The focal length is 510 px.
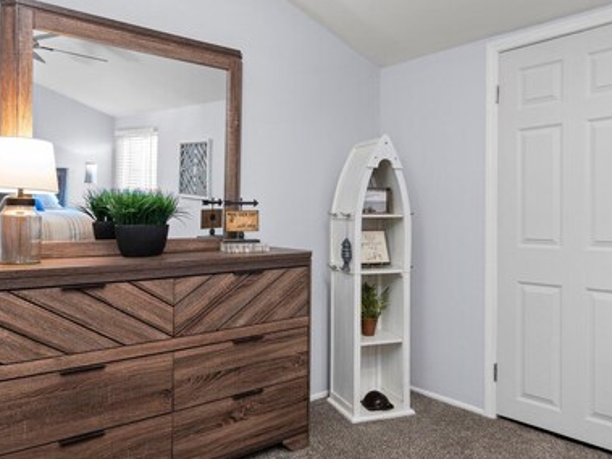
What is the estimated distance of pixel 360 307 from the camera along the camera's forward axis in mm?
2979

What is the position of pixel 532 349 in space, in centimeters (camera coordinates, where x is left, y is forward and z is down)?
(-120, 284, 64)

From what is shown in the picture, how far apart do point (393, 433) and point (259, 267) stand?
118 centimetres

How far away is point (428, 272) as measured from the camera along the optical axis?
10.8 feet

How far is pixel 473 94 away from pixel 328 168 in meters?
0.95

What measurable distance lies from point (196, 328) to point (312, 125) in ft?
5.08

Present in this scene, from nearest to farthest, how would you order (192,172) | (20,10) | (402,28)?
(20,10) → (192,172) → (402,28)

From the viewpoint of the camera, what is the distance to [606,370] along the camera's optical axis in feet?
8.43

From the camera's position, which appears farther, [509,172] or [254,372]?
[509,172]

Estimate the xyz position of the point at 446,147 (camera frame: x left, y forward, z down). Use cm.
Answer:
(-85, 318, -50)

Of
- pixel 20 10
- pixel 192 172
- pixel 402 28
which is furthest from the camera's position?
pixel 402 28

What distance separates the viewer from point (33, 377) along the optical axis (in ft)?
5.57

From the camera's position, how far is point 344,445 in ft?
8.46

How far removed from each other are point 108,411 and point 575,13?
2785 mm

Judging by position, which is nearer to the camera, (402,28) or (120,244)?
(120,244)

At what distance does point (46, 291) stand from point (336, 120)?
210 cm

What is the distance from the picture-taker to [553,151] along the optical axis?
2.72 m

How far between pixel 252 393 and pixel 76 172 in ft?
4.10

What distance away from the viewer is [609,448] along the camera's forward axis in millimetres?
2560

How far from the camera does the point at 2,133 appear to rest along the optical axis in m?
1.99

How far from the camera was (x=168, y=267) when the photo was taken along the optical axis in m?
2.00

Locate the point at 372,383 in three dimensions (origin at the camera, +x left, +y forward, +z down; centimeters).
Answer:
(-40, 325, 95)

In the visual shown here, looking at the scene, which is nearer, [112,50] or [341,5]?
[112,50]
